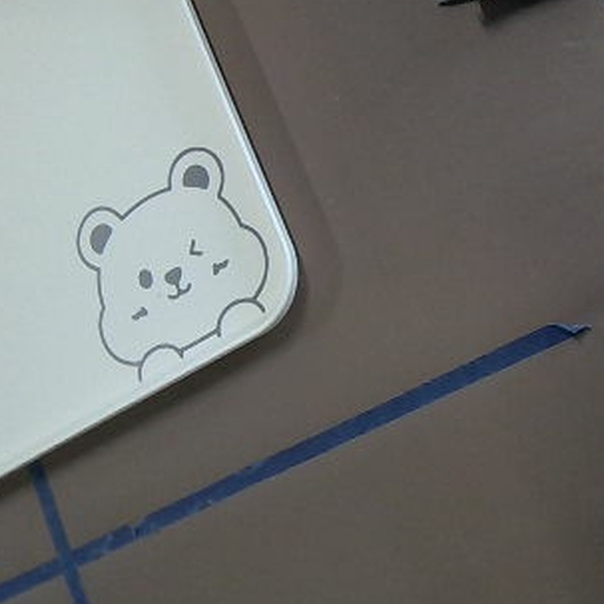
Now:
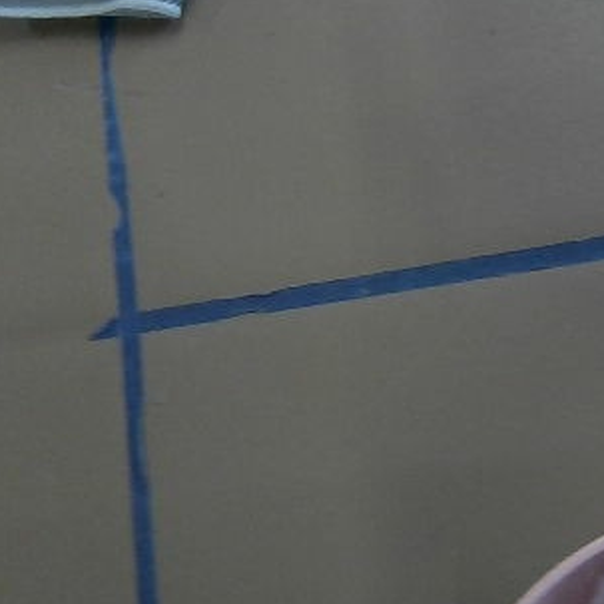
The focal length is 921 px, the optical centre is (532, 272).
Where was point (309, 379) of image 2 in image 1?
out of view
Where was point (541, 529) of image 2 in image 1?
out of view
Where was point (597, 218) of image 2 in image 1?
out of view
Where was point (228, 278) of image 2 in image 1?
out of view
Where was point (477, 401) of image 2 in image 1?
out of view
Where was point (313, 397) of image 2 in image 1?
out of view
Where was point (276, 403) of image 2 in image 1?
out of view
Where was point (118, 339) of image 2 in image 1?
out of view
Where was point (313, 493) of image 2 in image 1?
out of view
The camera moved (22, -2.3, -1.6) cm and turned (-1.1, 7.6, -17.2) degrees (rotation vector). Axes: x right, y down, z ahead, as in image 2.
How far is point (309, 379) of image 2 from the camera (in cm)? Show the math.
Match in image 1: out of view, so can't triangulate
Estimated depth ≈ 40.6 cm
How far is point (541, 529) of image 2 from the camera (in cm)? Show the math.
Match in image 1: out of view, so can't triangulate
Estimated depth ≈ 38.4 cm
